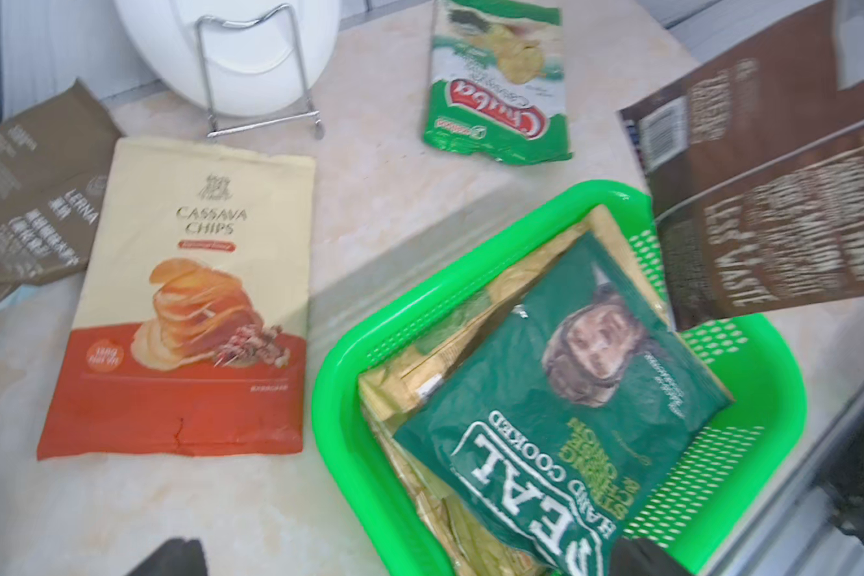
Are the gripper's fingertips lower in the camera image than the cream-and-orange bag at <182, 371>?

Yes.

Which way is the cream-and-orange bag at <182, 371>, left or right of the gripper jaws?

It's left for the cream-and-orange bag at <182, 371>.

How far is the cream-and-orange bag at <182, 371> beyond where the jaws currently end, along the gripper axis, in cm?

Roughly 23.7cm ahead of the tips.

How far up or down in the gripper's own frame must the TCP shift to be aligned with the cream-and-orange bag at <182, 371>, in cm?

It's 12.4cm down.

